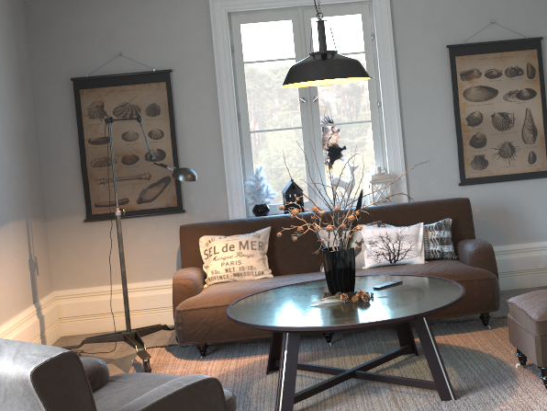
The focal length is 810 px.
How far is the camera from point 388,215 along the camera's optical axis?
5.93m

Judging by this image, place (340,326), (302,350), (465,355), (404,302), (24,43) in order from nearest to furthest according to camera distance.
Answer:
(340,326), (404,302), (465,355), (302,350), (24,43)

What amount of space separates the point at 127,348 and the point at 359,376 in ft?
7.02

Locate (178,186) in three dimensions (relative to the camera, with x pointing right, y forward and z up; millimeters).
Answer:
(-748, 6506, 156)

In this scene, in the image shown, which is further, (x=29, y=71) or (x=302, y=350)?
(x=29, y=71)

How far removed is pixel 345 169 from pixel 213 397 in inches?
147

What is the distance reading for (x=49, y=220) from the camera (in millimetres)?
6576

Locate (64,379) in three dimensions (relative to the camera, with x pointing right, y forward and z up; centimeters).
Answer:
(-63, 258, -53)

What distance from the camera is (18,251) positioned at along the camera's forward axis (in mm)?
5877

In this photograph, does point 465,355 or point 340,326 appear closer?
point 340,326

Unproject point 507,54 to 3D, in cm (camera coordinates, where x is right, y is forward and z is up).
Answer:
(188, 638, 121)

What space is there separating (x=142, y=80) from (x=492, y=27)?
112 inches

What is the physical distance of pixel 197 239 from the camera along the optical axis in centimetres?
595

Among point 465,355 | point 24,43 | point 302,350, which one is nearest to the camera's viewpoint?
point 465,355

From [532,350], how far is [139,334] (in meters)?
2.66

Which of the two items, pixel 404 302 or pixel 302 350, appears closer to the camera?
pixel 404 302

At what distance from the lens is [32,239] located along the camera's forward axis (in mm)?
6202

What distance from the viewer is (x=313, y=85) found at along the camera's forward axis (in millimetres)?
4620

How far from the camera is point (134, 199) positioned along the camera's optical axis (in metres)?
6.52

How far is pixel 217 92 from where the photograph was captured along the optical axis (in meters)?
6.48

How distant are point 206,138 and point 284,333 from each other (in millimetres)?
2726

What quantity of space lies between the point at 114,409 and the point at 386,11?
420cm

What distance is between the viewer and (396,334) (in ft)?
18.0
